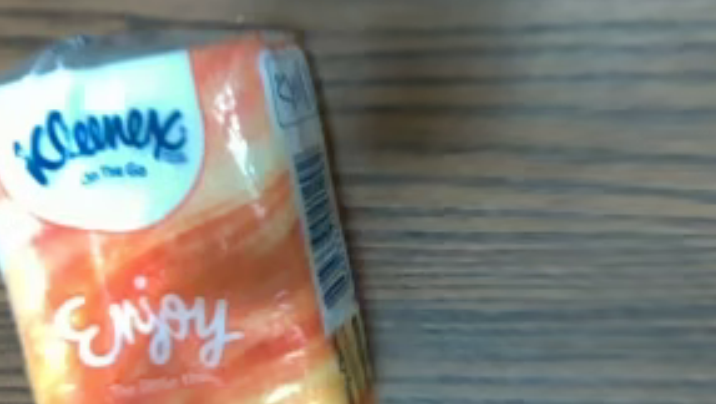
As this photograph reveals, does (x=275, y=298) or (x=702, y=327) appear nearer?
(x=275, y=298)

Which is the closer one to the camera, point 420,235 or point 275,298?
point 275,298

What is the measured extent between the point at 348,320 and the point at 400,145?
0.032 m

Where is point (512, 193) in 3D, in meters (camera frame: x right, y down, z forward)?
(0.027, -0.001, 0.144)

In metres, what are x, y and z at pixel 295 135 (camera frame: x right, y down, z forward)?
(-0.010, -0.010, 0.126)

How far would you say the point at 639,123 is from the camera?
0.140 metres

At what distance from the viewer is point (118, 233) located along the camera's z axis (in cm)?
12.5

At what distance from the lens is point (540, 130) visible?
0.464 ft

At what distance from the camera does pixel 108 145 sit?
12.2 centimetres

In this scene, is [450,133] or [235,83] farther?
[450,133]

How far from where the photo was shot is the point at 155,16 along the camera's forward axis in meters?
0.144

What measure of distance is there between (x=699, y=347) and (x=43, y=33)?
0.131m

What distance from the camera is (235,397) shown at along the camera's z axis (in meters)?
0.129

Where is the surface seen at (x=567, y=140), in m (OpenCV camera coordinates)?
(0.036, -0.011, 0.141)

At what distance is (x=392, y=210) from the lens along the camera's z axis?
0.480 ft

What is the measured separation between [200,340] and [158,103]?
1.46 inches

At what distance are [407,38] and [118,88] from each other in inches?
1.95

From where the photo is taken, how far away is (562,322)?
0.482ft

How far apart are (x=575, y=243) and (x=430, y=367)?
35 mm

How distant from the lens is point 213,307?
0.126 m
